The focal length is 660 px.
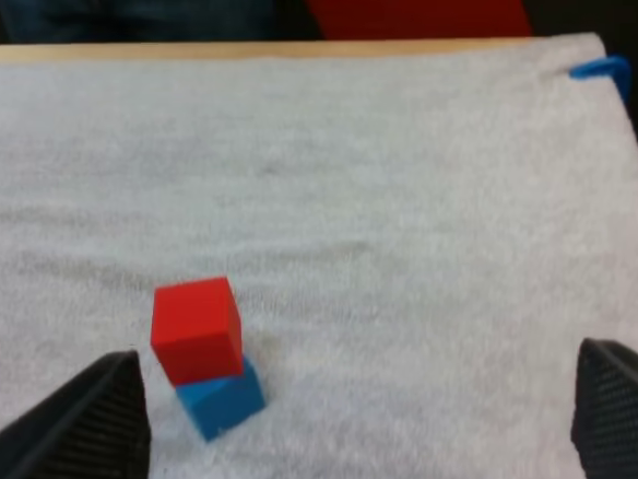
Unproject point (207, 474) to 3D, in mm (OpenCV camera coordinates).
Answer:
(-58, 122, 345)

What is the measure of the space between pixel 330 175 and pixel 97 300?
197 mm

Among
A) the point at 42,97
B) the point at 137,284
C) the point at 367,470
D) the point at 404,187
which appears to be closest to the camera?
the point at 367,470

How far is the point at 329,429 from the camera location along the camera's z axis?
358 mm

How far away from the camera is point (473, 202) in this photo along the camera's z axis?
48.4 cm

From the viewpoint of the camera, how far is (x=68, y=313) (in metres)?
0.439

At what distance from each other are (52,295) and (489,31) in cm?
71.2

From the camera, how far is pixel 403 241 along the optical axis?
0.461 m

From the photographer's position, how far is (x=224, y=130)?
1.929 ft

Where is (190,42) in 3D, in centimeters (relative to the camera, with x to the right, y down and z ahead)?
(-14.9, -22.9, 78.1)

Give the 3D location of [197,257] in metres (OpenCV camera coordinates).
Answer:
(-0.086, 0.013, 0.468)

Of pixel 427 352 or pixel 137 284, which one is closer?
pixel 427 352

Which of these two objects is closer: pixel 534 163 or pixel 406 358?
pixel 406 358

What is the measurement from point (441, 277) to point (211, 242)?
0.544 ft

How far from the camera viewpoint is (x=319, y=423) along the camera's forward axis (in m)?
0.361

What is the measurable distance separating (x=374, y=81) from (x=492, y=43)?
13.4 centimetres

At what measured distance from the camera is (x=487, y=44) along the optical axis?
2.174 ft

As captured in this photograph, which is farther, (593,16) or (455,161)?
(593,16)

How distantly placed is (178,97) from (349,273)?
11.48 inches

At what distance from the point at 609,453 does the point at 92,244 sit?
44.4 cm

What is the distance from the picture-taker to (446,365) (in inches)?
15.01

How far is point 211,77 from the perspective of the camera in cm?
66.0

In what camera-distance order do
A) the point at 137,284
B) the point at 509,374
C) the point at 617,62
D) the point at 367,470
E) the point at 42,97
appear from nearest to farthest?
the point at 367,470, the point at 509,374, the point at 137,284, the point at 617,62, the point at 42,97
